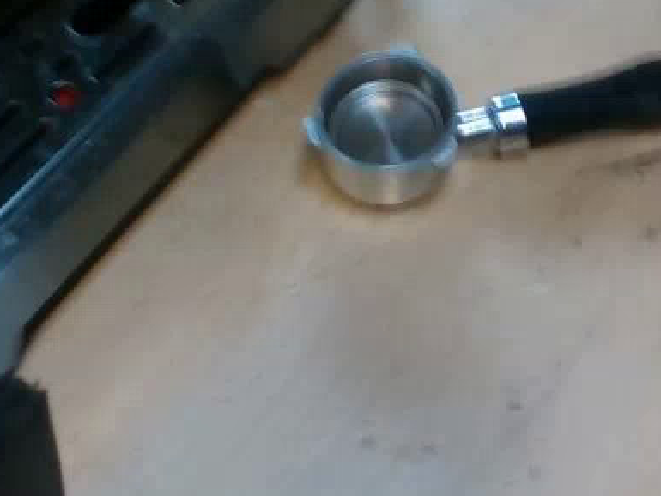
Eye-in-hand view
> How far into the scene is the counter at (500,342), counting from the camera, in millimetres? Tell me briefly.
The camera is separated from the counter at (500,342) by 407 mm.
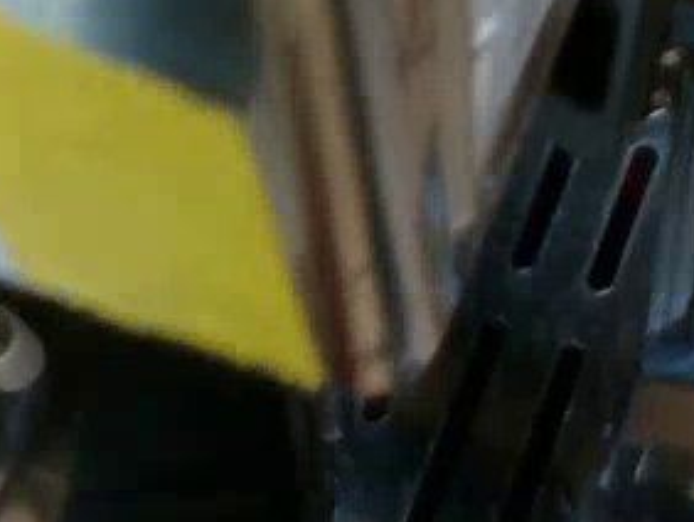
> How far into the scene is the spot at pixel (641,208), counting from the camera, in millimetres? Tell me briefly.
The camera is separated from the spot at pixel (641,208) by 307 mm.
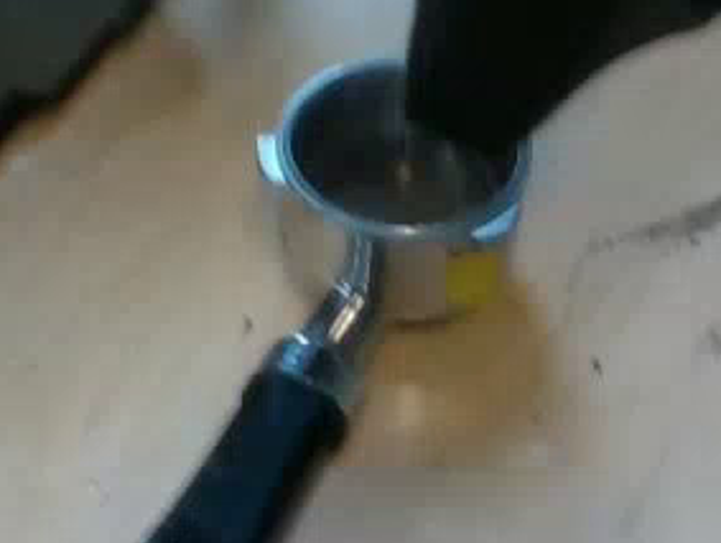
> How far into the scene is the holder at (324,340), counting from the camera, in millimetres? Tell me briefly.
The camera is separated from the holder at (324,340) by 351 mm.
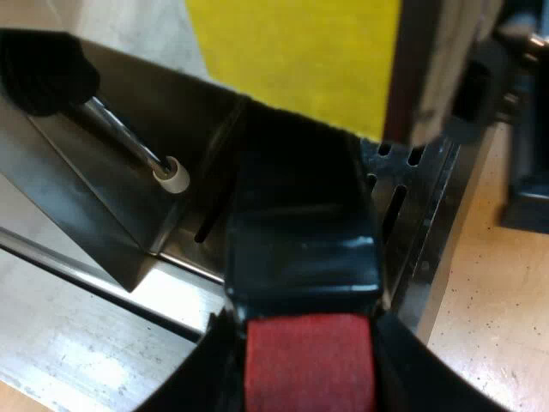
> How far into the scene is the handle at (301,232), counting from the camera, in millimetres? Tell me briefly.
The camera is separated from the handle at (301,232) by 83 mm.
